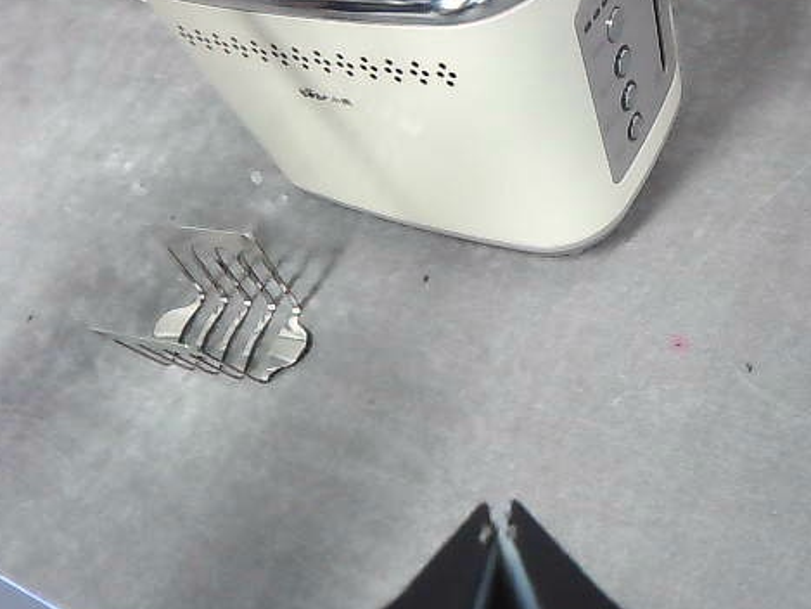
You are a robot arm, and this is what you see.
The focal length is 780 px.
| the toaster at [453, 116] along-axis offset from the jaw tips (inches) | 10.4 |
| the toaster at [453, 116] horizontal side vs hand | left |
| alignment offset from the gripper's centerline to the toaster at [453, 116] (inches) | 0.8 left and 2.1 up |
